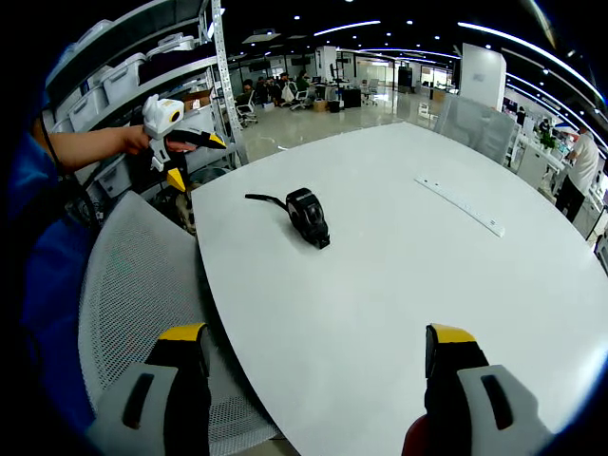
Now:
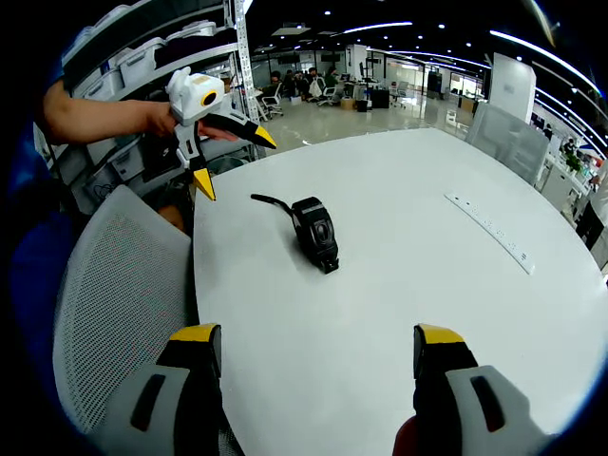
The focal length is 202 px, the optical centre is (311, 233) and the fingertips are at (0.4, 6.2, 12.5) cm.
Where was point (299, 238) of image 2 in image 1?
[294, 224]
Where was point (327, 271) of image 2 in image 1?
[320, 246]
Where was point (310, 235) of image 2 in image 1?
[304, 217]
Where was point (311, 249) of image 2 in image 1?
[306, 229]
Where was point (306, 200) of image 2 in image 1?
[298, 191]
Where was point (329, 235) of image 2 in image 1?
[320, 216]
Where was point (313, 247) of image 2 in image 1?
[308, 227]
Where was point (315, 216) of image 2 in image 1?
[308, 201]
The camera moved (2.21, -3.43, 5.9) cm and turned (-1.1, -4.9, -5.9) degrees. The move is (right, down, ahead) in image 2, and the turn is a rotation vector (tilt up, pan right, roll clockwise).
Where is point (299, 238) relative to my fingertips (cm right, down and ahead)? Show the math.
In image 1: (294, 224)
Lens distortion: small
Corrected for the turn = (294, 224) rotated by (1.1, 4.9, 5.9) degrees = (312, 219)
Disparity in y = 219 − 238 = -19 px
Pixels from centre = 219 − 233 = -14 px
Depth = (focal length × move down − pixels from centre × move ahead) ÷ disparity = (202 × (-3.43) − (-14) × 5.9) ÷ (-19) = (-692.86 − (-82.6)) ÷ (-19) = -610.26 ÷ (-19) = 32.1 cm
Right of the camera ≈ -1.8 cm
Down from the camera ≈ 0.9 cm
Offset = (right, down, depth) − fingertips = (-1.8, 0.9, 32.1) − (0.4, 6.2, 12.5) = (-2.2, -5.3, 19.6) cm
If I closed now, would that point be between the fingertips? no
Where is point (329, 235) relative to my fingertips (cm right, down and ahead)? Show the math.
In image 1: (320, 216)
Lens distortion: small
Corrected for the turn = (320, 216) rotated by (1.1, 4.9, 5.9) degrees = (339, 214)
Disparity in y = 214 − 235 = -21 px
Pixels from centre = 214 − 233 = -19 px
Depth = (focal length × move down − pixels from centre × move ahead) ÷ disparity = (202 × (-3.43) − (-19) × 5.9) ÷ (-21) = (-692.86 − (-112.1)) ÷ (-21) = -580.76 ÷ (-21) = 27.7 cm
Right of the camera = (x − centre x) × depth ÷ focal length = (329 − 311) × 27.7 ÷ 202 = 2.5 cm
Down from the camera = (y − centre y) × depth ÷ focal length = (235 − 233) × 27.7 ÷ 202 = 0.3 cm
Offset = (right, down, depth) − fingertips = (2.5, 0.3, 27.7) − (0.4, 6.2, 12.5) = (2.1, -5.9, 15.2) cm
If I closed now, would that point be between the fingertips? no
